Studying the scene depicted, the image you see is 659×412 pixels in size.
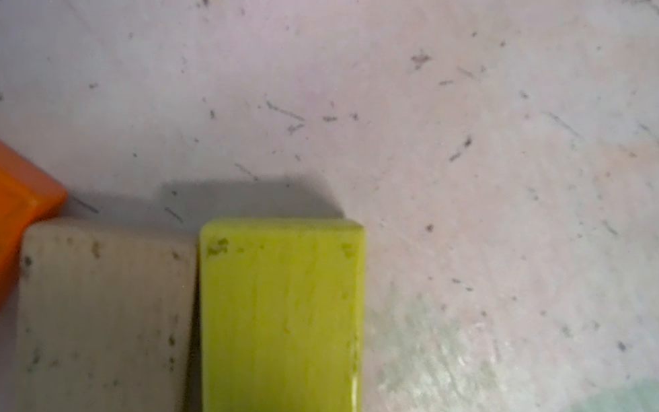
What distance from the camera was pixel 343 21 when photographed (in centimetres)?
8.7

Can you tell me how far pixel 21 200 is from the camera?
0.07 m

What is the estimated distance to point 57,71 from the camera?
79 millimetres

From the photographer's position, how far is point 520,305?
0.10 meters

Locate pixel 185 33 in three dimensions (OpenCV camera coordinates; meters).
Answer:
(-0.027, -0.030, 0.082)

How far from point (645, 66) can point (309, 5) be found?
0.221 feet

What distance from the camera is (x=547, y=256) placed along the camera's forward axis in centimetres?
9.9

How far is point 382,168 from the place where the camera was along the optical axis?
91mm

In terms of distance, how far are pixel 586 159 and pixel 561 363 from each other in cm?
4.0

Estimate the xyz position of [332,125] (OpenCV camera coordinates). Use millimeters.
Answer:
(0, -14, 89)

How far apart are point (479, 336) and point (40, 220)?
0.09 m

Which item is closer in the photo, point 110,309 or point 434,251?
point 110,309

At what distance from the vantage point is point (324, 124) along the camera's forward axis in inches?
3.48

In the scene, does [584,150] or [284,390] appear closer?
[284,390]

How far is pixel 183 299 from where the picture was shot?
0.07 metres

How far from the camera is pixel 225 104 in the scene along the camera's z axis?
85mm

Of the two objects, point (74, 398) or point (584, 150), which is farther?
point (584, 150)

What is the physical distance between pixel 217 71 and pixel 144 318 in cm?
4.4

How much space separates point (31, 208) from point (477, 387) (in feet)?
0.30

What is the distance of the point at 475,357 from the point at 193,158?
0.07 m

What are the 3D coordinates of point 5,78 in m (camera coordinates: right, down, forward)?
(-0.060, -0.022, 0.077)
